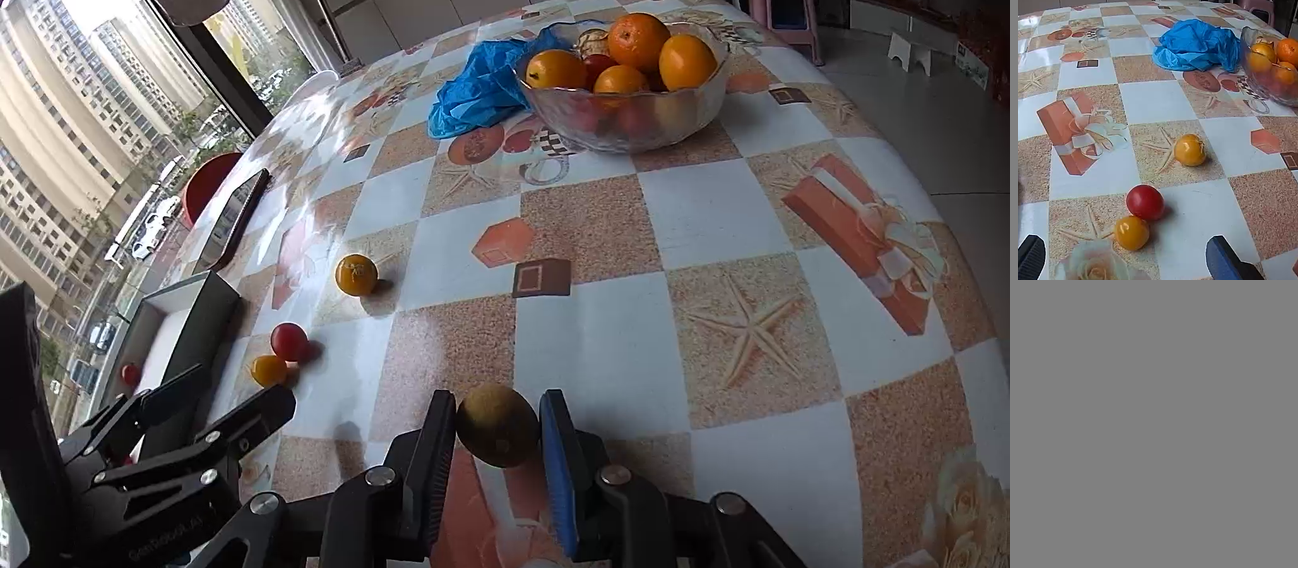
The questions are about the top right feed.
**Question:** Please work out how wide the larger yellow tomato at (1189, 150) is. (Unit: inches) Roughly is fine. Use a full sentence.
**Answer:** The physical width of the larger yellow tomato at (1189, 150) comes out to 1 in.

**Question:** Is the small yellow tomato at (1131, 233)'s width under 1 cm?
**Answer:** No

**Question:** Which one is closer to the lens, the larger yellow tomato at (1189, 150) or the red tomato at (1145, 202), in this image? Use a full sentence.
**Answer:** Between the larger yellow tomato at (1189, 150) and the red tomato at (1145, 202), the one closer to the camera is the red tomato.

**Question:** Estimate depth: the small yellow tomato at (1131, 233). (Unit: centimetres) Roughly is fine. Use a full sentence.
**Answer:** The small yellow tomato at (1131, 233) lies at roughly 13 cm from the camera.

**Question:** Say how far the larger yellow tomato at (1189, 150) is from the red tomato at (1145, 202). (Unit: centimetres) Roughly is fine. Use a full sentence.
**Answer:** The larger yellow tomato at (1189, 150) and the red tomato at (1145, 202) sit about 5 cm from each other.

